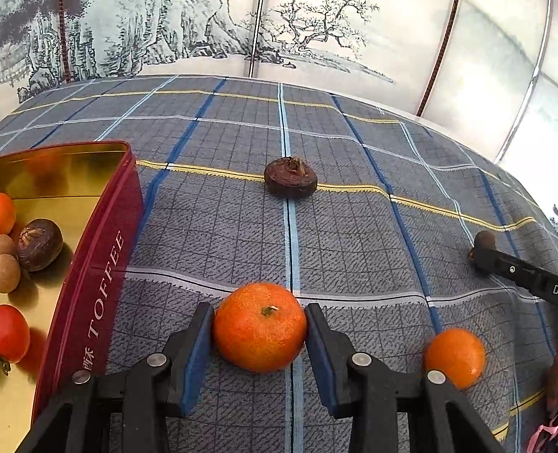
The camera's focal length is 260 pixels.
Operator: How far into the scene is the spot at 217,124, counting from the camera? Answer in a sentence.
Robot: The camera depth at the spot at 217,124 is 279mm.
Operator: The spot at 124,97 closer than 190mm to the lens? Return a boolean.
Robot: False
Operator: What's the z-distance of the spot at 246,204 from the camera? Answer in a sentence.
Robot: Seen from the camera, the spot at 246,204 lies at a depth of 190mm.
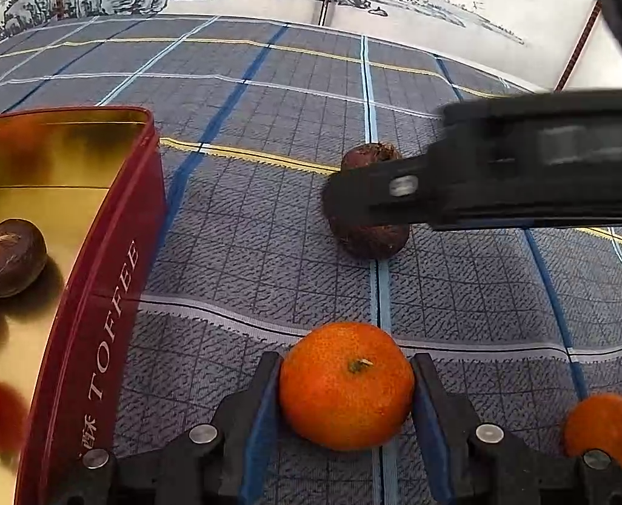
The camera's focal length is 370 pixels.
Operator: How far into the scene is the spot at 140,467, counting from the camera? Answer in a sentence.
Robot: The camera depth at the spot at 140,467 is 68mm.
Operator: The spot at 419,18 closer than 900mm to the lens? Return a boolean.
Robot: True
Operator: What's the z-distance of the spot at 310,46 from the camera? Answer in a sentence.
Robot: Seen from the camera, the spot at 310,46 lies at a depth of 375mm.
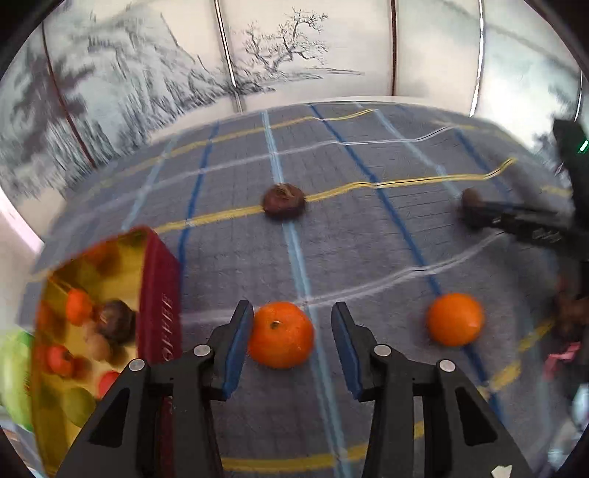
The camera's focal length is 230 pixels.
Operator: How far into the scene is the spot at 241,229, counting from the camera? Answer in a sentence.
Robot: The camera depth at the spot at 241,229 is 206mm.
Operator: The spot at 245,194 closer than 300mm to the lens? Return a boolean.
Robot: True
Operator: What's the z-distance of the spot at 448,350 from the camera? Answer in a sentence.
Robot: Seen from the camera, the spot at 448,350 lies at a depth of 117mm.
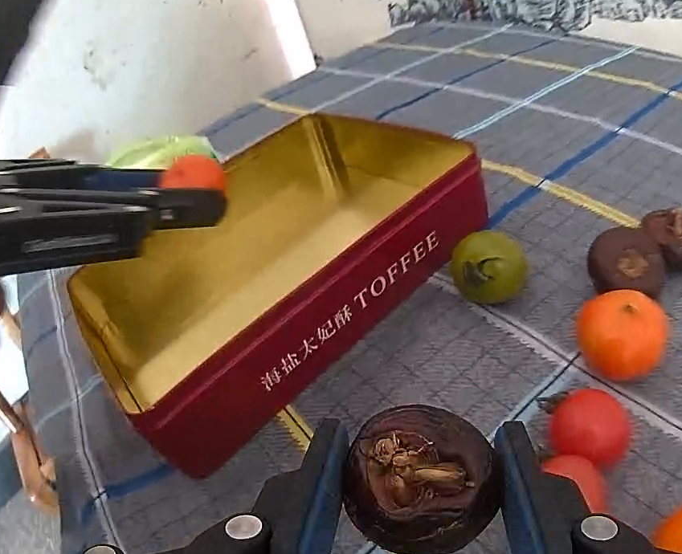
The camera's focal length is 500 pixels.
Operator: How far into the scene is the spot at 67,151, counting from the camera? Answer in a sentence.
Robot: The camera depth at the spot at 67,151 is 962mm.
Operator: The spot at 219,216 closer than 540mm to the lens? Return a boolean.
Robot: True
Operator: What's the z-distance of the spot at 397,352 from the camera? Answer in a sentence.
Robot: Seen from the camera, the spot at 397,352 lies at a depth of 241mm.
